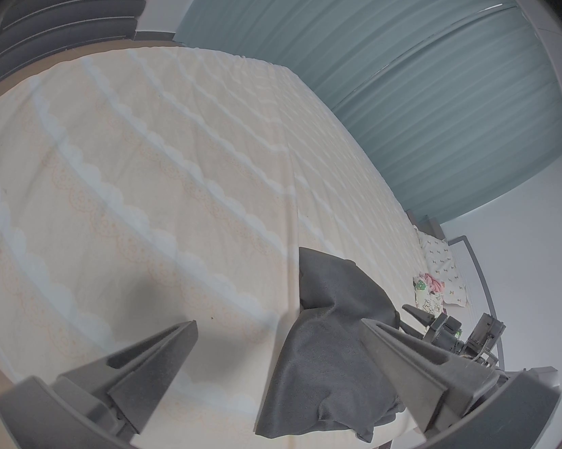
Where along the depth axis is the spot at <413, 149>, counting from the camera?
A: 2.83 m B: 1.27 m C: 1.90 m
B
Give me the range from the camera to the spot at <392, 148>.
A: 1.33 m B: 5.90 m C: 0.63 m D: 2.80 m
A
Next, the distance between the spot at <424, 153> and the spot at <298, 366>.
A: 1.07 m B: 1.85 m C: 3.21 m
B
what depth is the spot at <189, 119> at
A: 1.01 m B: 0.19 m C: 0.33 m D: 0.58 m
B
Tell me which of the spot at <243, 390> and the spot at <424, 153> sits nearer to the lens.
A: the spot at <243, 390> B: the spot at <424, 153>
A
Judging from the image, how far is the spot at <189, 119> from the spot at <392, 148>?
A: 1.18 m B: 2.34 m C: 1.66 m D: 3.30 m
C
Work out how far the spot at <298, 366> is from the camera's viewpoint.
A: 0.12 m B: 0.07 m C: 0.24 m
A
